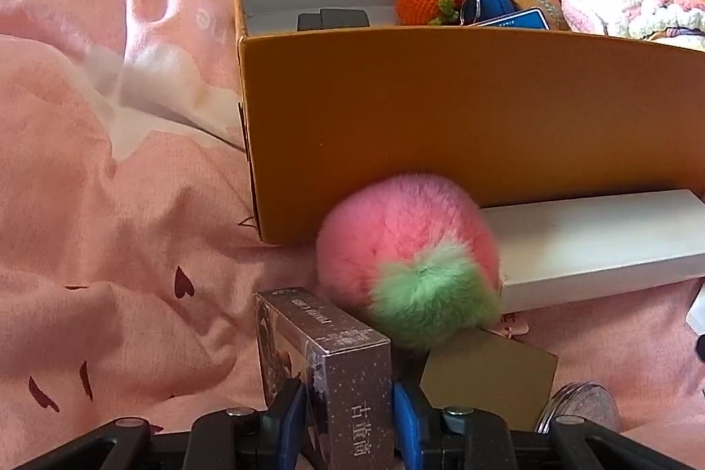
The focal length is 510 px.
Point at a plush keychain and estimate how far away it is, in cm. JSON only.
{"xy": [408, 250], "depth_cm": 19.3}
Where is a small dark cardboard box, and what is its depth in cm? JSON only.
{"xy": [314, 342], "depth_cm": 14.9}
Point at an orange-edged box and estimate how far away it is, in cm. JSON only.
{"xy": [525, 116], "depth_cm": 19.6}
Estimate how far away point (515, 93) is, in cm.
18.5
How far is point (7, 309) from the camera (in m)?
0.144
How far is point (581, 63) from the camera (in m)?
0.175
